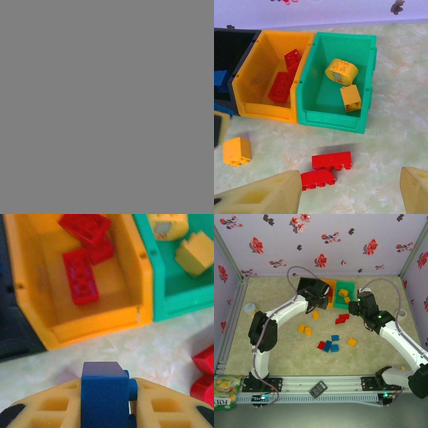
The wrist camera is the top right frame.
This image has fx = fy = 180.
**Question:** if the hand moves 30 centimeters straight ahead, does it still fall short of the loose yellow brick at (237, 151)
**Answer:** Nope

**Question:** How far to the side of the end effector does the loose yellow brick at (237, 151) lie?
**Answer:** That's 19.2 centimeters to the left.

